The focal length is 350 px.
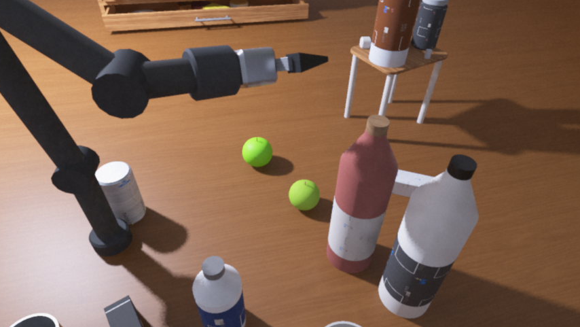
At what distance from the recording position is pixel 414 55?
2.921 ft

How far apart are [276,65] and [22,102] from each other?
0.336 metres

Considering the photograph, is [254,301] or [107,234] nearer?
[254,301]

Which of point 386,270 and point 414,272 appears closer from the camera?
point 414,272

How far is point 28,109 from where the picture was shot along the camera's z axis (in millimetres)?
474

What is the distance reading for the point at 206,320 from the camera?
0.522 metres

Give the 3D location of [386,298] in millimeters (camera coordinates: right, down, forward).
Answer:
(164, 229, 599)

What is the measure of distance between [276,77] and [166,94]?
0.132 m

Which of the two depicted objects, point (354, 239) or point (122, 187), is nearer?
point (354, 239)

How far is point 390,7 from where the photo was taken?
755mm

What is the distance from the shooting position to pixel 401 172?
31.97 inches

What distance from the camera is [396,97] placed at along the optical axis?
1.139 m

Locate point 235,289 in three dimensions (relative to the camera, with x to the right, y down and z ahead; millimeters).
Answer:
(-77, 178, 500)

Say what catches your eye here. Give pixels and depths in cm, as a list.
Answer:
- can [121, 191]: 67.0 cm
- jar [429, 21]: 86.1 cm
- bottle [219, 298]: 48.6 cm

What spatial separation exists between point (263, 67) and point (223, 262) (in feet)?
0.865

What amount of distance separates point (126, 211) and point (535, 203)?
2.910 feet

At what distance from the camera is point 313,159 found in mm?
900

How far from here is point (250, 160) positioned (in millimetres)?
839
